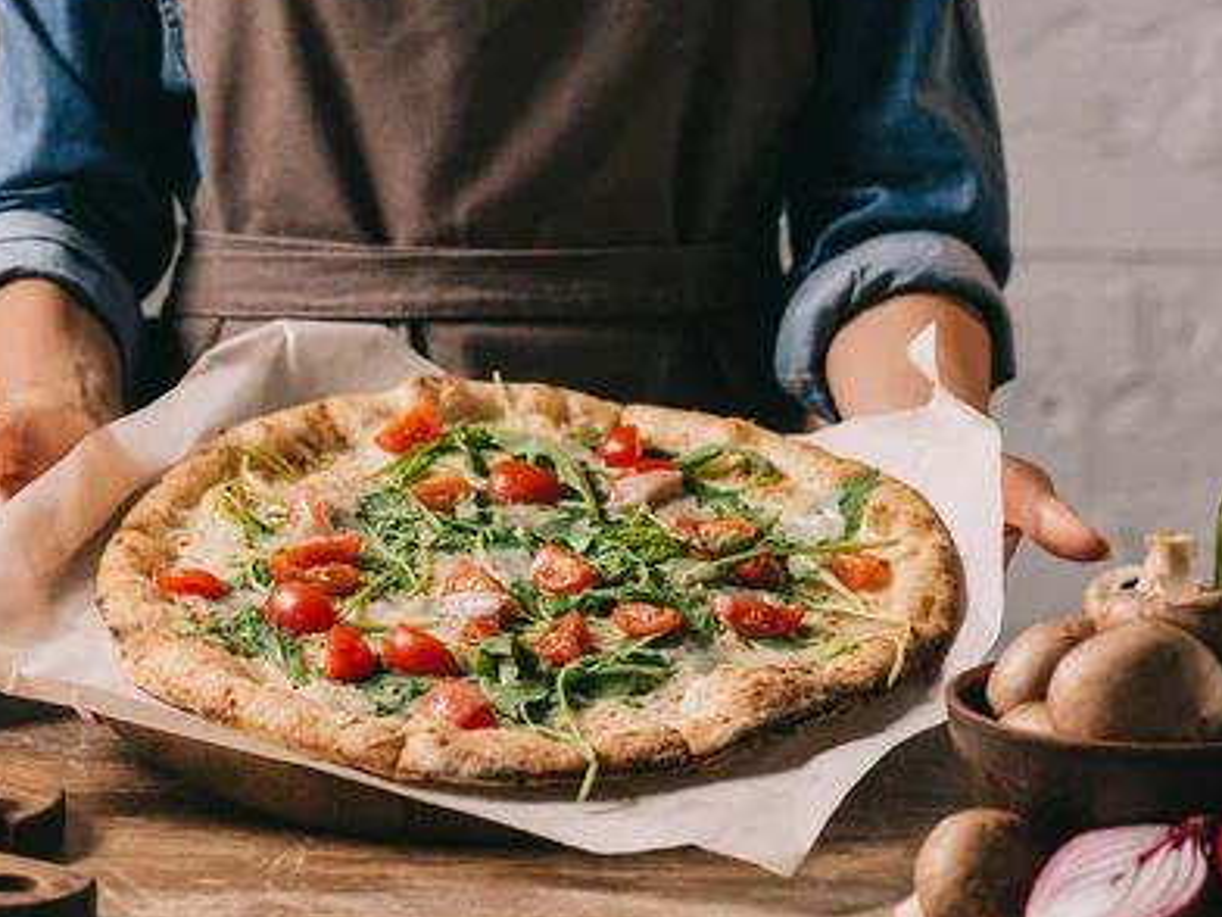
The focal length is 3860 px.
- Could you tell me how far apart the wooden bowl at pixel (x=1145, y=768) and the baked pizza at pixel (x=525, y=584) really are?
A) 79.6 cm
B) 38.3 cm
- B
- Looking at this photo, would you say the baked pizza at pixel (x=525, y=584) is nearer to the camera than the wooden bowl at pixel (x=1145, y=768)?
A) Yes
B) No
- B
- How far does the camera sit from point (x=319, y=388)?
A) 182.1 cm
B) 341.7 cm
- A
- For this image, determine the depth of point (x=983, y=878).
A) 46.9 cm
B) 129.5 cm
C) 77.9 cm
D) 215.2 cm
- B
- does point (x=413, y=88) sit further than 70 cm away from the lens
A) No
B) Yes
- B
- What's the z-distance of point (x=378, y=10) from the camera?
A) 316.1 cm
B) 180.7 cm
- B
